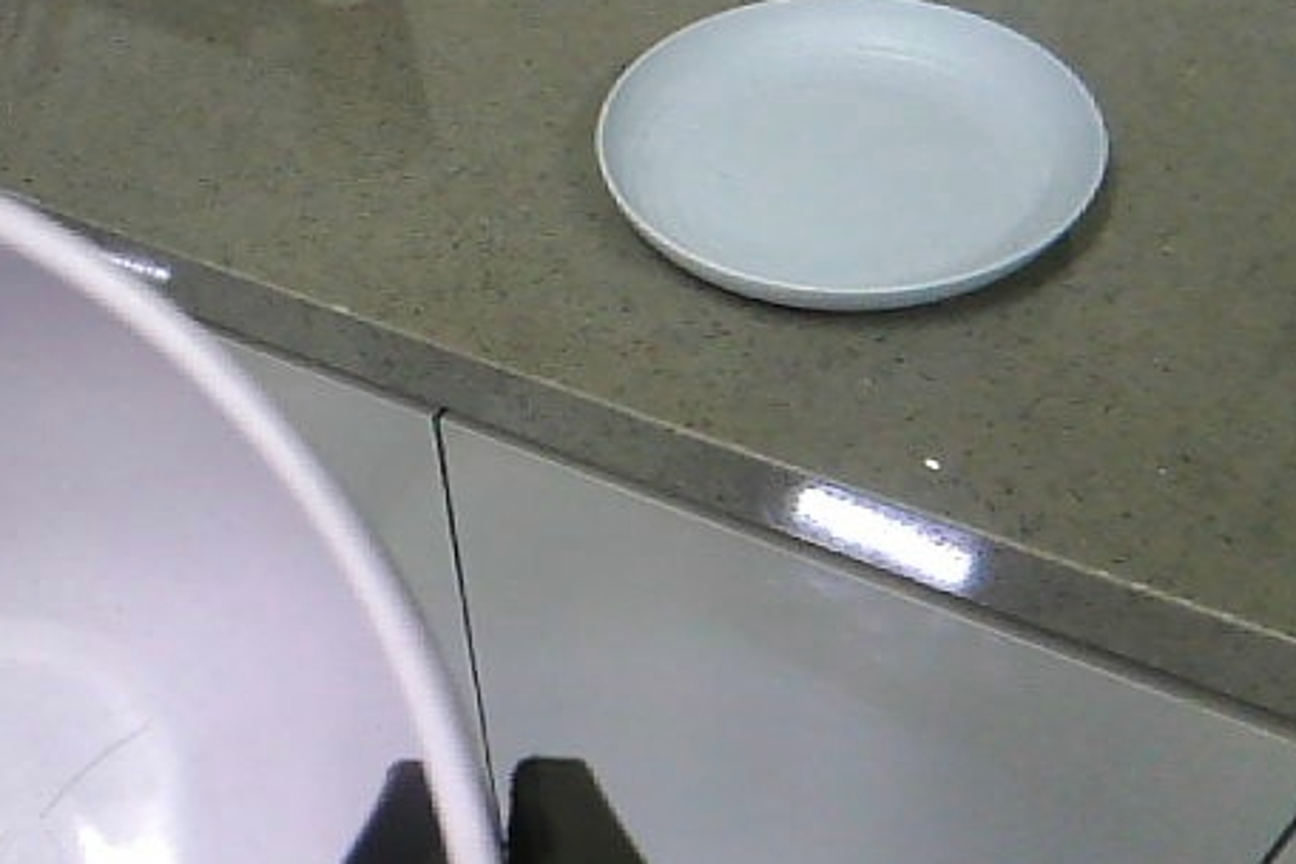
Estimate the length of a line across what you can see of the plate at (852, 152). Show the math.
Real span ≈ 22.1 cm
Edges: (598, 152), (1107, 152)
Span in the image = 1107 - 598 = 509 px
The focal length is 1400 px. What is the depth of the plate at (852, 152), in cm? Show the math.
Depth = focal length × real span / span in the image = 1400 × 22.1 / 509 = 60.8 cm
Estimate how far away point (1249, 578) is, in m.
0.50
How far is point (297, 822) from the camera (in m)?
0.15
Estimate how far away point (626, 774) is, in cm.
82.2
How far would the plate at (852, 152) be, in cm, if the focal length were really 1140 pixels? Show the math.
Depth = focal length × real span / span in the image = 1140 × 22.1 / 509 = 49.5 cm
